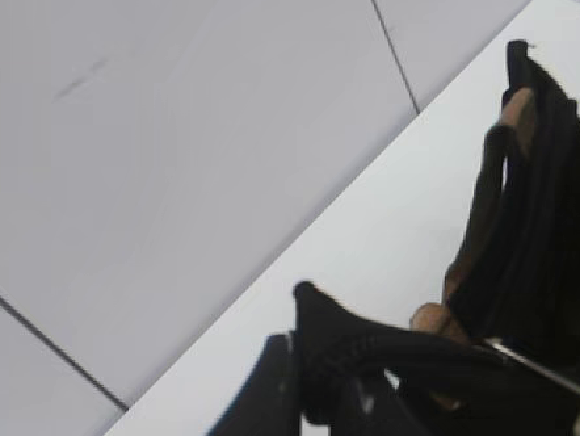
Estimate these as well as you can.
**Question:** Tell me how far into the scene the point at column 295, row 340 sits, measured from the camera. [cm] Just the number.
**Answer:** 11.6

**Question:** From the camera's point of view, is the point at column 369, row 399 more than 6 centimeters away? True or false?
**Answer:** True.

**Question:** camera to the point at column 189, row 76 distance pls
[cm] Just the number.
**Answer:** 48.3

**Question:** Which is farther away in this picture, the point at column 122, row 79 or the point at column 358, row 367?
**Answer:** point at column 122, row 79

